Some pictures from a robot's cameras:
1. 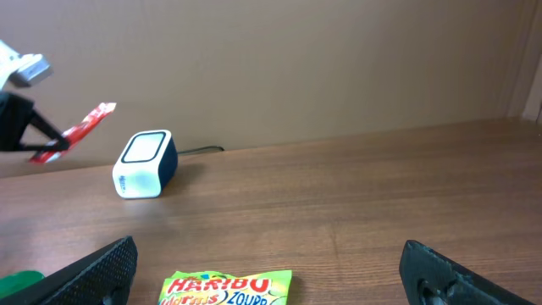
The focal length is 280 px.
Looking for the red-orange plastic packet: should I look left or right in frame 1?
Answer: left
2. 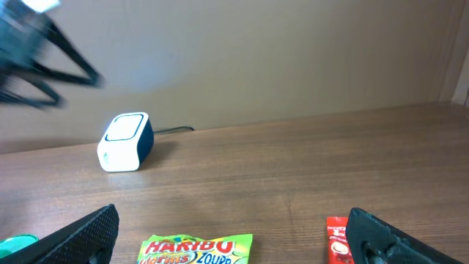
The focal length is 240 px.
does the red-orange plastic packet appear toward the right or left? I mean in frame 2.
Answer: right
